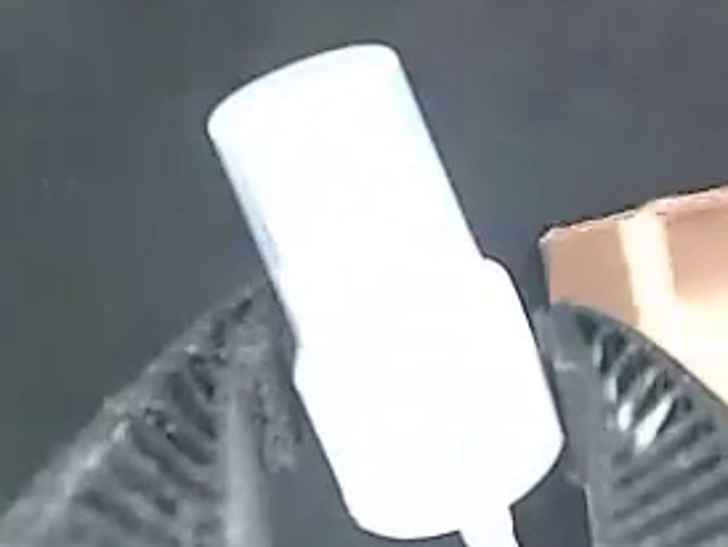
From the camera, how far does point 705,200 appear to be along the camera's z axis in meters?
0.232

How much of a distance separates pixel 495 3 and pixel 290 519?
0.117 m

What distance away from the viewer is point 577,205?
0.262m

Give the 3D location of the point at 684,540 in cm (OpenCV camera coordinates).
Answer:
(2.6, 2.2, 9.8)

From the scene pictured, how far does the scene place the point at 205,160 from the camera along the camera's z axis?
250mm

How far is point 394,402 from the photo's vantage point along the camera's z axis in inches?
4.88

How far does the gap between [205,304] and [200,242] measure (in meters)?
0.012

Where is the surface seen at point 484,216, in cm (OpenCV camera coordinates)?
(2.6, -1.2, 25.9)

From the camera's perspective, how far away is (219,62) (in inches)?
9.86

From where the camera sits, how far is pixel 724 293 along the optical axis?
0.877ft

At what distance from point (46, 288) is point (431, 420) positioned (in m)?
0.139

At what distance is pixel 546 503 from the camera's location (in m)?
0.261

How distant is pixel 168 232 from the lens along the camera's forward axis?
249mm

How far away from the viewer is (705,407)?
114 mm

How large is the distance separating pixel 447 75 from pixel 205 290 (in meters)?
0.068

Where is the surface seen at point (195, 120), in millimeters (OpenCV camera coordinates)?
(-34, -31, 250)
